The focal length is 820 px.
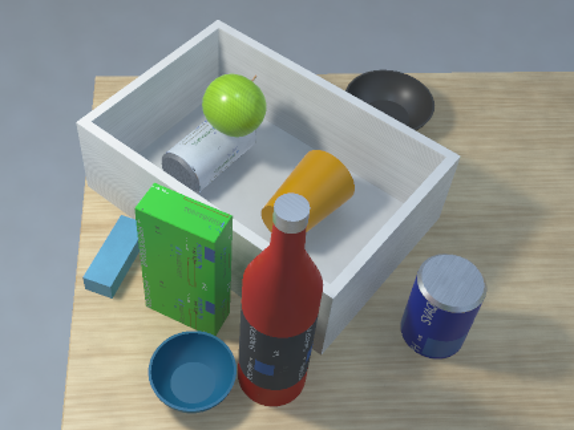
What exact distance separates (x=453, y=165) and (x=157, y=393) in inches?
16.87

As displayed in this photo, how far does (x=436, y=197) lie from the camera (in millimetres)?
992

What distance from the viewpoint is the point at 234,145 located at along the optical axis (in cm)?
105.8

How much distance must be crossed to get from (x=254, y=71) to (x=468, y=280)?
419 millimetres

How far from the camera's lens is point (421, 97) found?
1178 millimetres

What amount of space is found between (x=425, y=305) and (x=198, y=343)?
252 millimetres

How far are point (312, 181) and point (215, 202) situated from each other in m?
0.14

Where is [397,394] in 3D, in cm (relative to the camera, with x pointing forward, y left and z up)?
(91.8, -12.1, -19.7)

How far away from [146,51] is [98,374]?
1.77m

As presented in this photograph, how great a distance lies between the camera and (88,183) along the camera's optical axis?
106.0 cm

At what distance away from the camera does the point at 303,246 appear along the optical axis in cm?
71.5

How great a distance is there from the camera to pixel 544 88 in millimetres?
1242

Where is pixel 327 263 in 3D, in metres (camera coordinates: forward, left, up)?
(1.015, -0.049, -0.059)

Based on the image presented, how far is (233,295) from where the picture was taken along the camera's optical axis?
98.0 centimetres

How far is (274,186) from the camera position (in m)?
1.08

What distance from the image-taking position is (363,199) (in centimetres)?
108.1

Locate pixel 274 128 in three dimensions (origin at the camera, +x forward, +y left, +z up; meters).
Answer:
(1.150, 0.018, 0.122)

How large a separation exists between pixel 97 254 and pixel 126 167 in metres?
0.11
